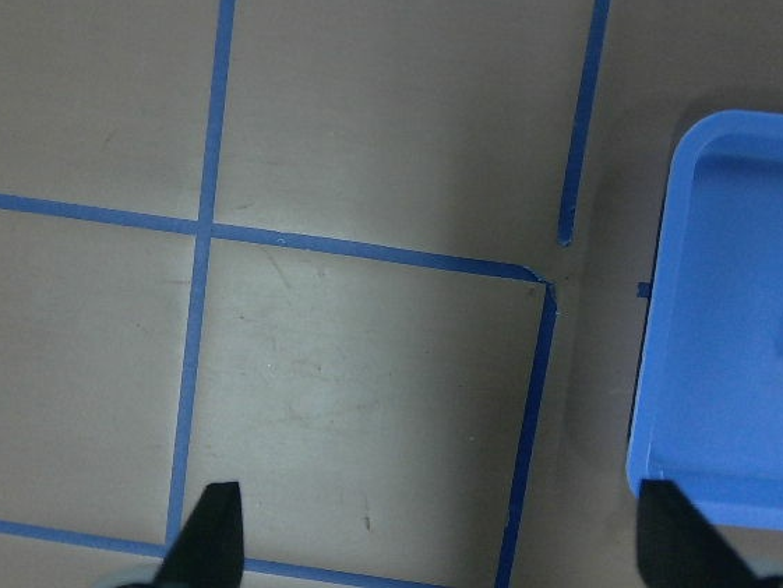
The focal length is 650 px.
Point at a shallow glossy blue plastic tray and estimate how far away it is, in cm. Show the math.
Pixel: (732, 421)
Edges: (731, 112), (731, 523)
Apparent size = 523 - 112 = 411 px
Actual size ≈ 26.8 cm
Distance from the camera = focal length · actual size / apparent size = 650 · 26.8 / 411 = 42.4 cm
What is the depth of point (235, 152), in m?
0.435
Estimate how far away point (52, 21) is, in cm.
42.7
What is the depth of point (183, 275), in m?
0.445
